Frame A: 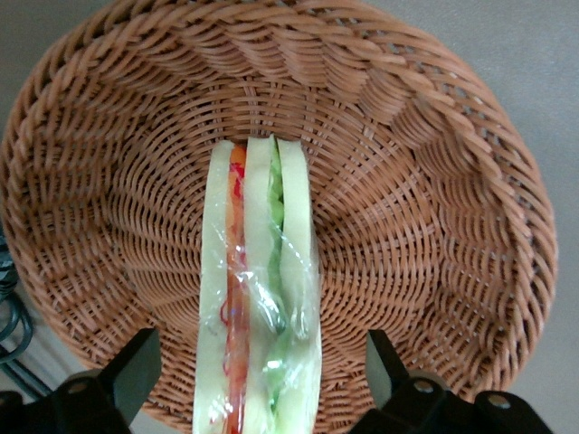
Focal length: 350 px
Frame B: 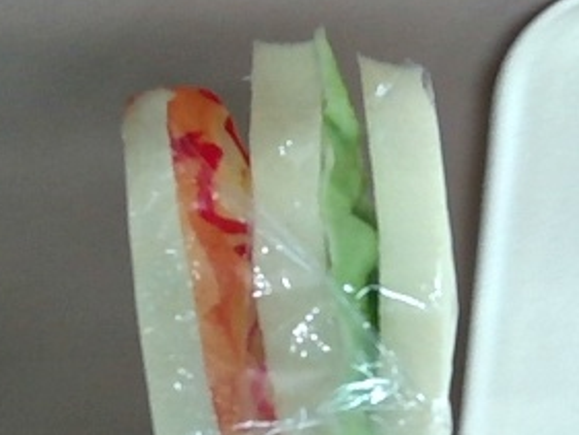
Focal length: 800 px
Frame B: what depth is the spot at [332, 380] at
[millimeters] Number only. 123
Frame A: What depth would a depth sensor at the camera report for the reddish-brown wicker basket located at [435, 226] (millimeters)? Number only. 195
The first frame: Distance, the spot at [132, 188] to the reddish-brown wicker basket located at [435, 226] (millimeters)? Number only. 183
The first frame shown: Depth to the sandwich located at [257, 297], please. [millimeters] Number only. 149
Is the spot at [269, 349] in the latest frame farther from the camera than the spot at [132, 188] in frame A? nope
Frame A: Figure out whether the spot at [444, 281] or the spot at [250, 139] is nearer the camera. spot at [250, 139]
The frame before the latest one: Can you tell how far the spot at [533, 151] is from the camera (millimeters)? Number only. 183
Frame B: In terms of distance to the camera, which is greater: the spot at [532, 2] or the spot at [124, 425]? spot at [124, 425]
